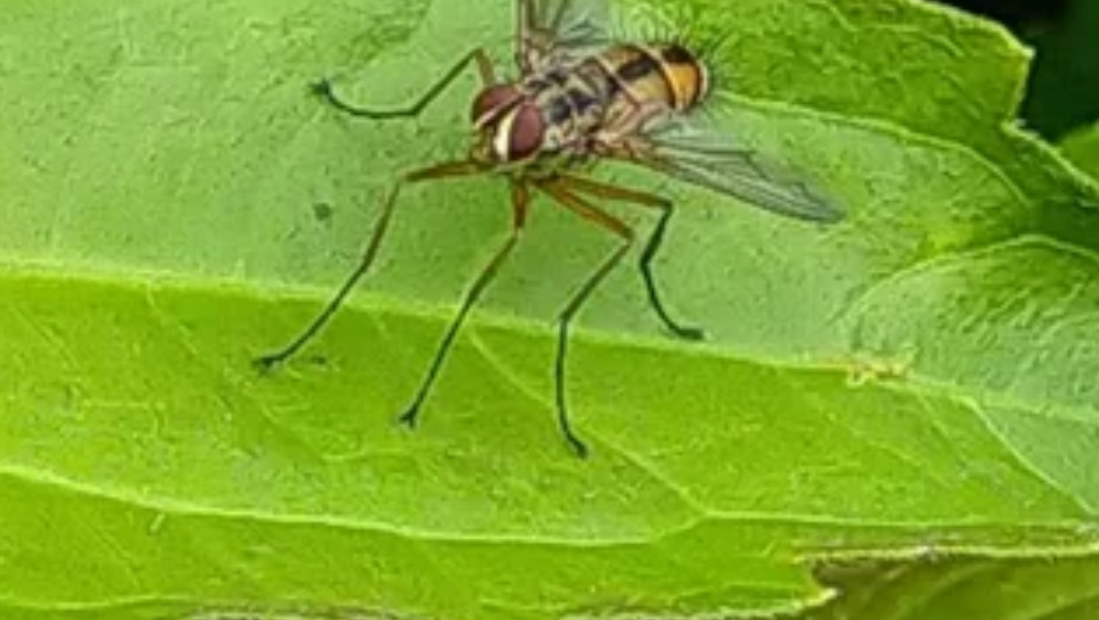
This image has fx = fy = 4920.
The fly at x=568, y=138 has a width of 1.3 centimeters.
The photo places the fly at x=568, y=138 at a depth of 17.4 centimeters.
